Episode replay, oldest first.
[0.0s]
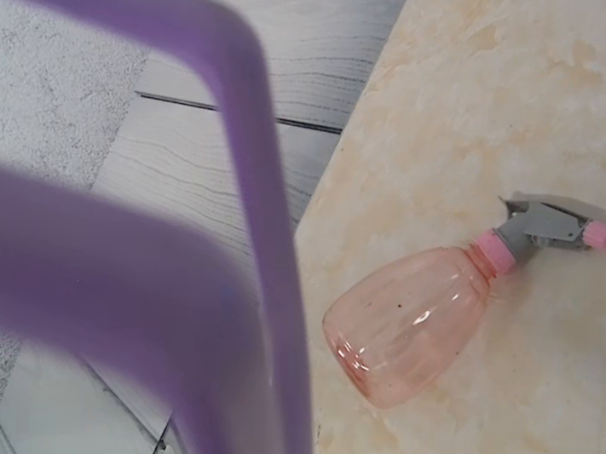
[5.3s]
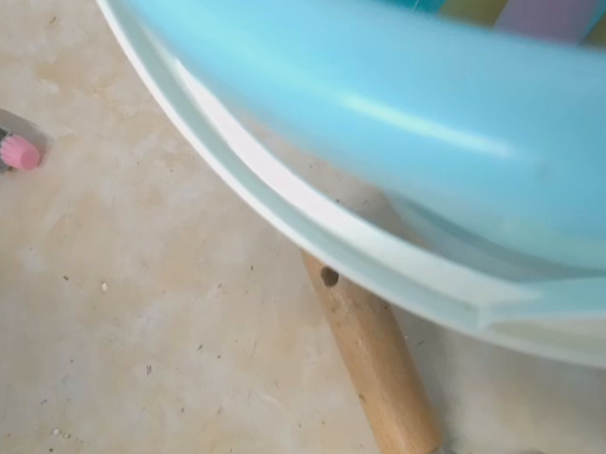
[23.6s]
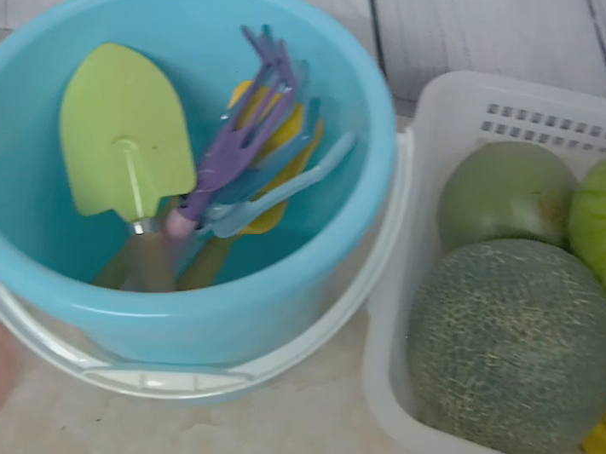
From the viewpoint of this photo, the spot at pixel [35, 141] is 11.6 inches away.
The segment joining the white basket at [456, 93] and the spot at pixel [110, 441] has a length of 12.7 inches.
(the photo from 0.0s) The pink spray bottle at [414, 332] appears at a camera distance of 15.4 inches.
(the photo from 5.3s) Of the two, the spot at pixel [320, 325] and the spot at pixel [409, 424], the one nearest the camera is the spot at pixel [409, 424].
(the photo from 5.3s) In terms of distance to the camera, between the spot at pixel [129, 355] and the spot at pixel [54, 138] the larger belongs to the spot at pixel [54, 138].
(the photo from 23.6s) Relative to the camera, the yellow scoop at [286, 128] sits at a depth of 12.8 inches.
